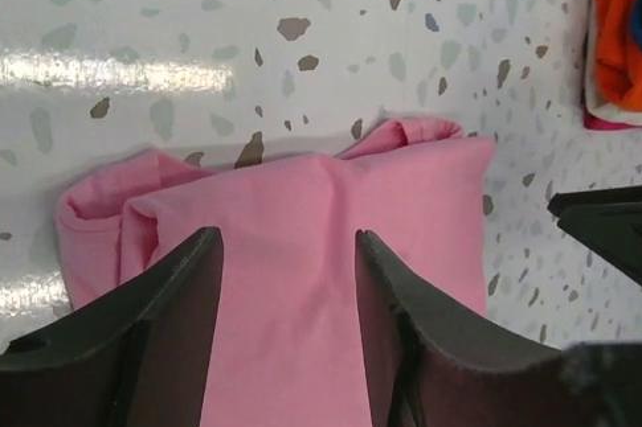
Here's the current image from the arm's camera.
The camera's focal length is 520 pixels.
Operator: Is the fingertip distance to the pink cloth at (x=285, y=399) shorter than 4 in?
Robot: No.
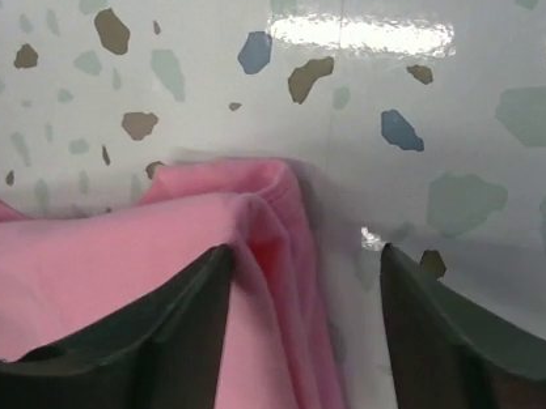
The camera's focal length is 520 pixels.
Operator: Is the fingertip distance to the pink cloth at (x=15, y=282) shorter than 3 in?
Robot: No.
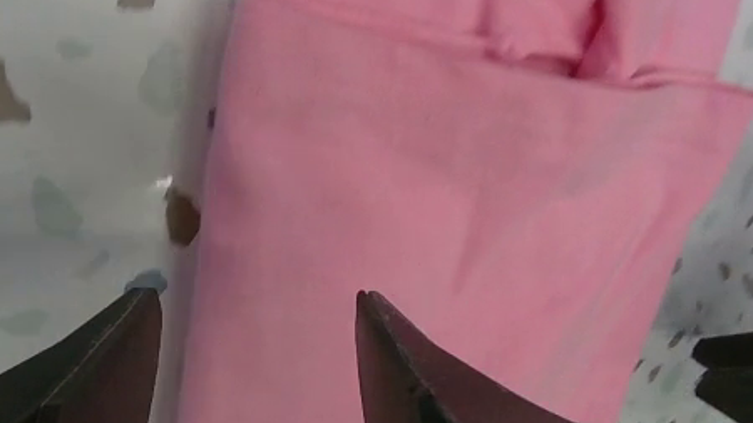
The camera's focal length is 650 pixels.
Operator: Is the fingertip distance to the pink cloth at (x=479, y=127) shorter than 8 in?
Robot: Yes.
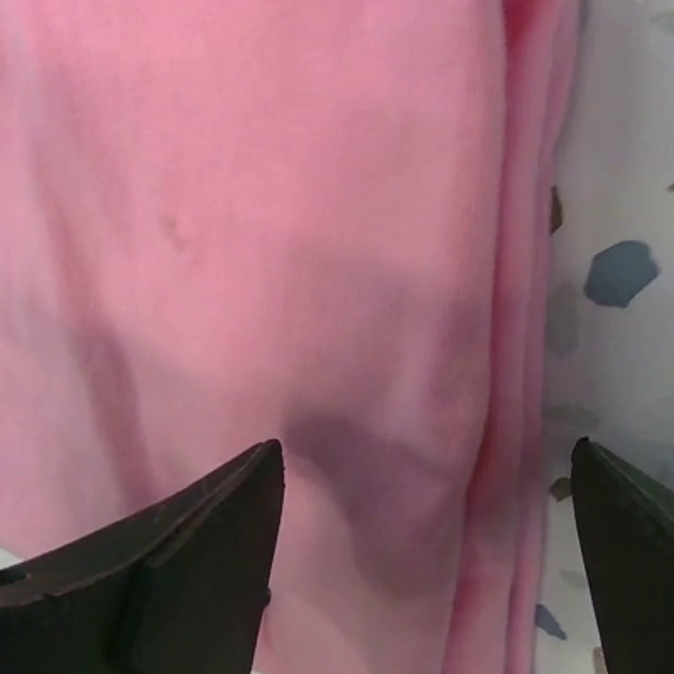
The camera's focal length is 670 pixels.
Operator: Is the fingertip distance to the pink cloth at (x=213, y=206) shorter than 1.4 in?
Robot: No.
